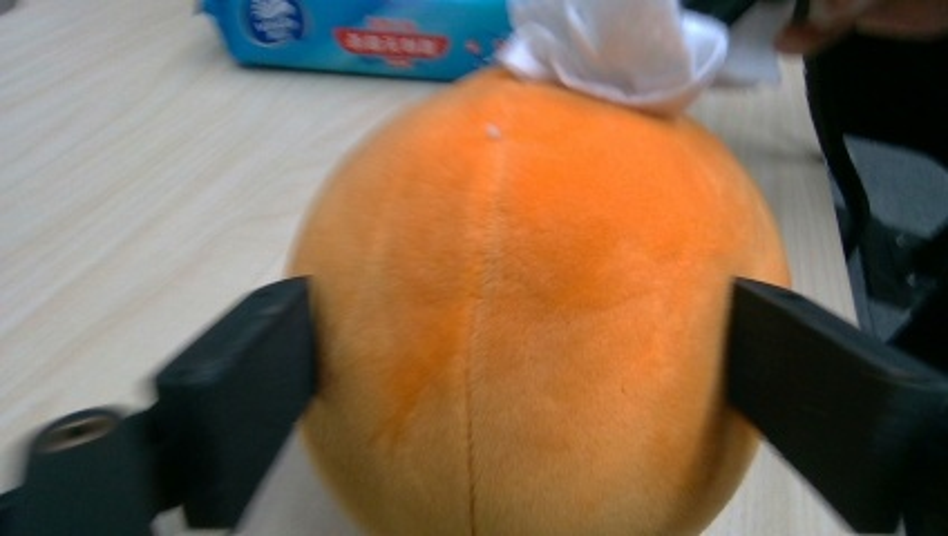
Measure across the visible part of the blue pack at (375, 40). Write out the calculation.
Actual size ≈ 15.3 cm
Edge pixels: (224, 40), (501, 40)
Size in pixels = 501 - 224 = 277 px
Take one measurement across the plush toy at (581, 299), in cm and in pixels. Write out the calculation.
Actual size ≈ 7.3 cm
Edge pixels: (314, 299), (727, 299)
Size in pixels = 727 - 314 = 413 px
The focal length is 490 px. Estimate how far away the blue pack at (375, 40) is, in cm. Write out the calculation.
Distance from the camera = focal length * actual size / size in pixels = 490 * 15.3 / 277 = 27.1 cm
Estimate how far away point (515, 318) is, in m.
0.075
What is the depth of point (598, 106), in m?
0.099
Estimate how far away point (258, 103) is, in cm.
26.0
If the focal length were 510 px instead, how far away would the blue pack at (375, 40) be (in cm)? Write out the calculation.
Distance from the camera = focal length * actual size / size in pixels = 510 * 15.3 / 277 = 28.2 cm
